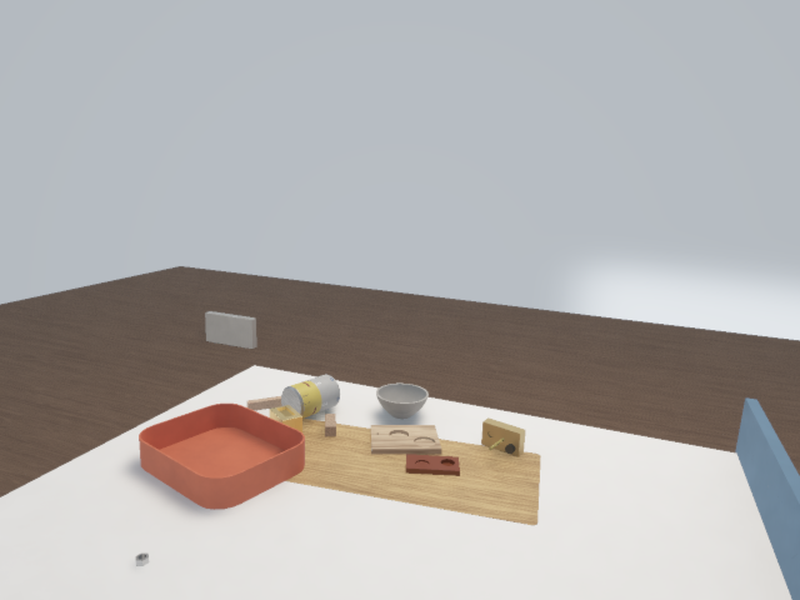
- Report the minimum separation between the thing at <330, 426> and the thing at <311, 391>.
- 1 inch
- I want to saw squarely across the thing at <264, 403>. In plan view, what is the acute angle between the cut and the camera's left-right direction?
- 64 degrees
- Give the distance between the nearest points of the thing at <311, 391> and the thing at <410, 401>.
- 3 inches
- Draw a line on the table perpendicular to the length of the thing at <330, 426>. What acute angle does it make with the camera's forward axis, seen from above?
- 83 degrees
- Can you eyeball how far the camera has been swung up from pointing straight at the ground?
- 77 degrees
